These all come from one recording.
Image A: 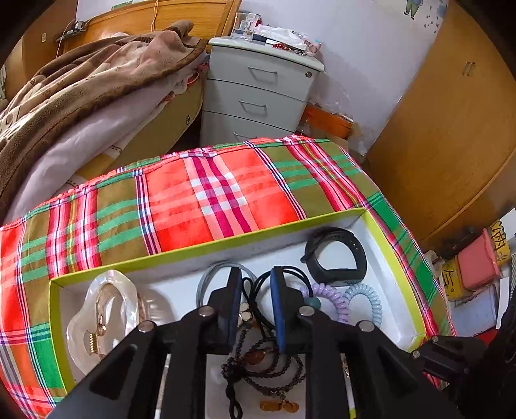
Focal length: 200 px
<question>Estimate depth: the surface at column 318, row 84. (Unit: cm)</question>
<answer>Roughly 74.3 cm from the viewpoint.</answer>
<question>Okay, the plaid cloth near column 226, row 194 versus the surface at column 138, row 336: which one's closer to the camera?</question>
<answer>The surface at column 138, row 336 is the nearer one.</answer>
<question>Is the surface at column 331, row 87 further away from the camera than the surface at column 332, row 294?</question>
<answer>yes</answer>
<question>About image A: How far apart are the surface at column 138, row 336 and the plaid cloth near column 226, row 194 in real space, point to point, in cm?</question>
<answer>The distance is about 13.8 cm.</answer>
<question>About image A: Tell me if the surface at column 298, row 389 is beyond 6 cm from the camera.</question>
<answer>yes</answer>
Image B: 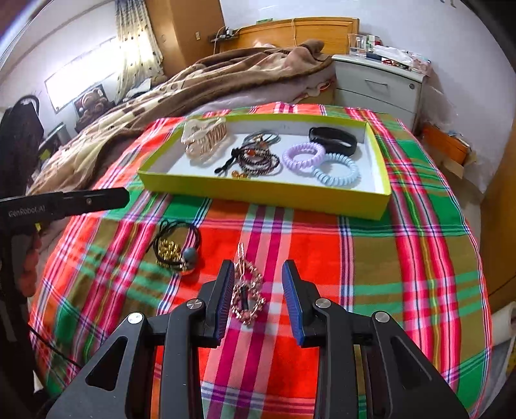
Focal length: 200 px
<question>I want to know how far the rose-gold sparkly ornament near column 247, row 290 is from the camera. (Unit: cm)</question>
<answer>14.0 cm, roughly.</answer>
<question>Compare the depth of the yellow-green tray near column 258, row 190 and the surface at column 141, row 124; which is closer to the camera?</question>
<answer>That's the yellow-green tray near column 258, row 190.</answer>
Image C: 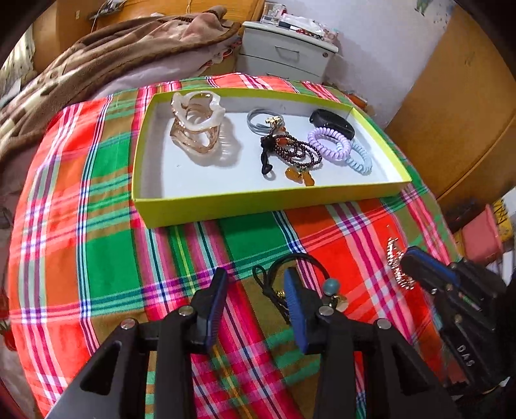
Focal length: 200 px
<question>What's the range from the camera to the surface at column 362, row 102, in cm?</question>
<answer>The depth is 88.0 cm.</answer>
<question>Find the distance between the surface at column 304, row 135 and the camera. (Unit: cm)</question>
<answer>Roughly 21.6 cm.</answer>
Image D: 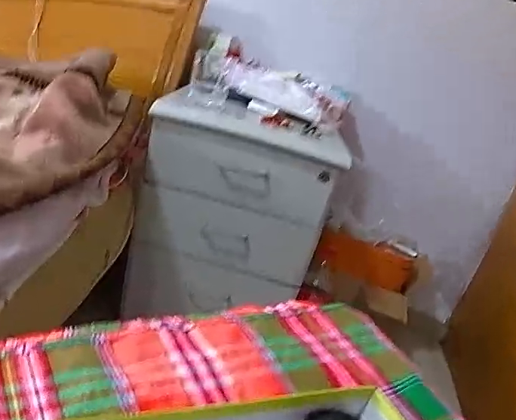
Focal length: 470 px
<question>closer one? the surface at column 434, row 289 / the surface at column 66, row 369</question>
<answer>Closer: the surface at column 66, row 369</answer>
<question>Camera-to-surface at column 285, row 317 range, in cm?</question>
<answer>46.1 cm from the camera.</answer>
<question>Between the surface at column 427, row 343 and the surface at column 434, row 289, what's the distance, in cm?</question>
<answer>They're about 19.2 cm apart.</answer>
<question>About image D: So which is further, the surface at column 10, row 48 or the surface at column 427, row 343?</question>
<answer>The surface at column 427, row 343 is deeper.</answer>
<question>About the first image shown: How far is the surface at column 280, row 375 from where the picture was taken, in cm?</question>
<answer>The depth is 10.5 cm.</answer>
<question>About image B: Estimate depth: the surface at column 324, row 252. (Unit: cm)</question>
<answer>It's 14.9 cm away.</answer>
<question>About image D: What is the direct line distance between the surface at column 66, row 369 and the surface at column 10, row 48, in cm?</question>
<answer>About 128.4 cm.</answer>
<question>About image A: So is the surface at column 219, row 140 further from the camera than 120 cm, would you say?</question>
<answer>no</answer>
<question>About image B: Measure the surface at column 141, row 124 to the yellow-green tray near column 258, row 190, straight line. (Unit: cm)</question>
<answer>Straight line: 55.0 cm.</answer>
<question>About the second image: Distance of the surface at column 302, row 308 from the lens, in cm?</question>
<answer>It's roughly 7.5 cm from the lens.</answer>
